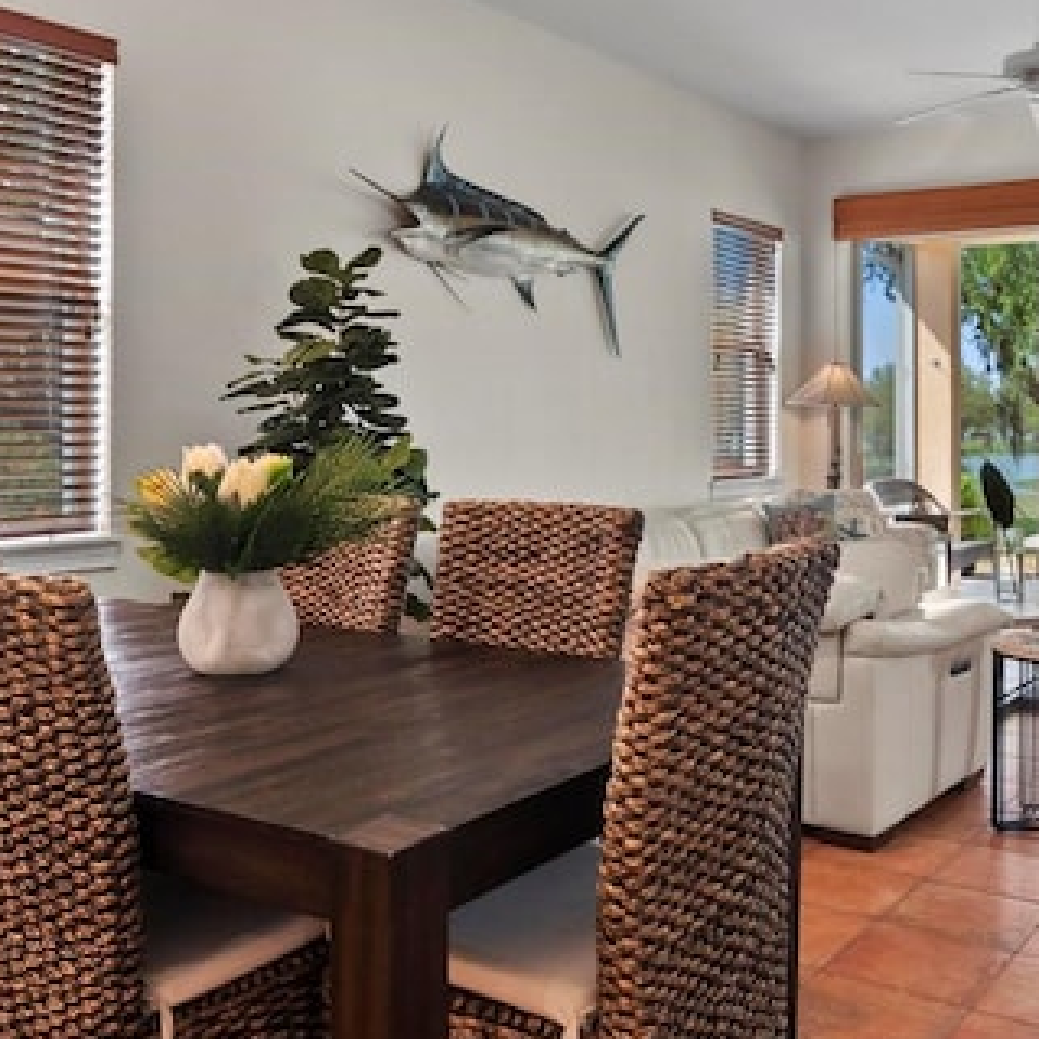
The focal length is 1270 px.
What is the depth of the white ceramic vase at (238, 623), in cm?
225.3
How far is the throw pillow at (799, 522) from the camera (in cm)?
582.8
